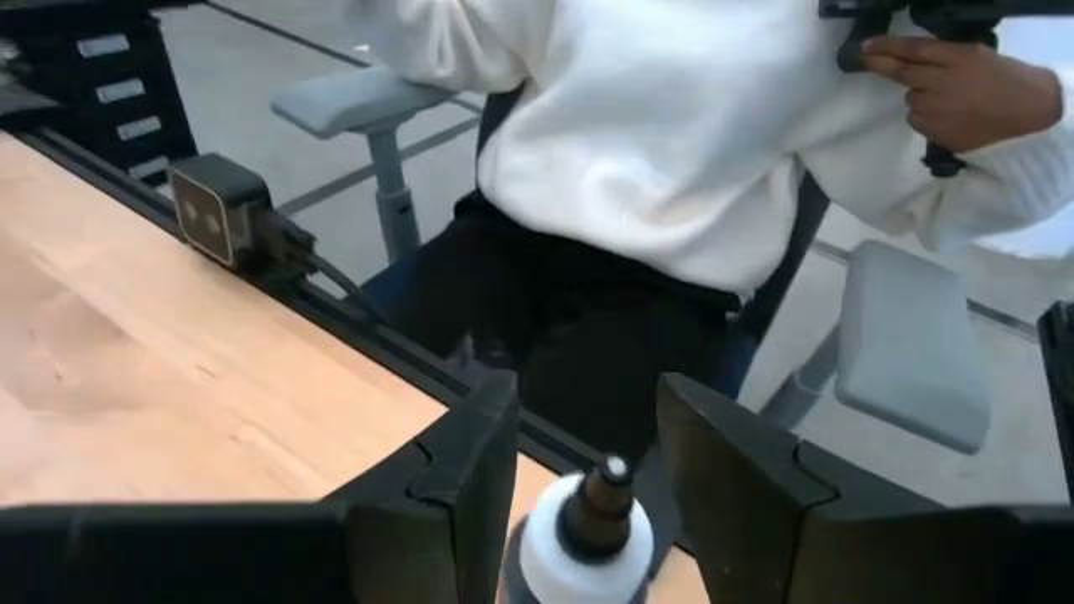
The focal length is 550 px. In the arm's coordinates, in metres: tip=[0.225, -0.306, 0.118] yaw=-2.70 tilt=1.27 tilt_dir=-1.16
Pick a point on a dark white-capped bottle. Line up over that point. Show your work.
Dark white-capped bottle: at (579, 544)
Going straight down, the gripper lands at: (573, 482)
Offset right in the image ≈ 0.001 m
Offset up in the image ≈ -0.015 m
Image right, in the arm's axes = (cos(yaw), sin(yaw)) = (cos(-2.70), sin(-2.70)) = (-0.904, -0.427)
Image up, in the arm's axes = (-sin(yaw), cos(yaw)) = (0.427, -0.904)
Move = offset right * image right + offset up * image up = 0.001 * (-0.904, -0.427) + (-0.015) * (0.427, -0.904) = (-0.007, 0.013) m
Goal = tip + move = (0.225, -0.306) + (-0.007, 0.013) = (0.218, -0.293) m
Length of the move = sqrt((-0.007)^2 + 0.013^2) = 0.015 m
Lined up before moving (within 0.02 m)? 0.015 < 0.02, so yes
